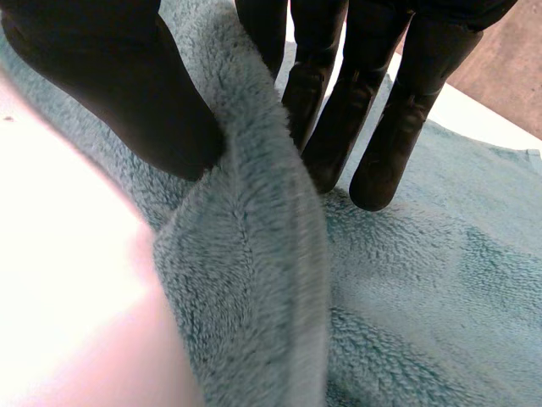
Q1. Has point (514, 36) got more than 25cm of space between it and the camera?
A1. yep

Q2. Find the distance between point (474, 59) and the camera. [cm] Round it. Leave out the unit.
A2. 59

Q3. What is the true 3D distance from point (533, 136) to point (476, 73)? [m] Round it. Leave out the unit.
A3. 0.14

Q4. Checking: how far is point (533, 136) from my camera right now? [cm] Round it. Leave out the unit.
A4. 55

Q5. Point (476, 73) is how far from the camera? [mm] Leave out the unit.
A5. 590

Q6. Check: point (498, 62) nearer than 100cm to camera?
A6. yep

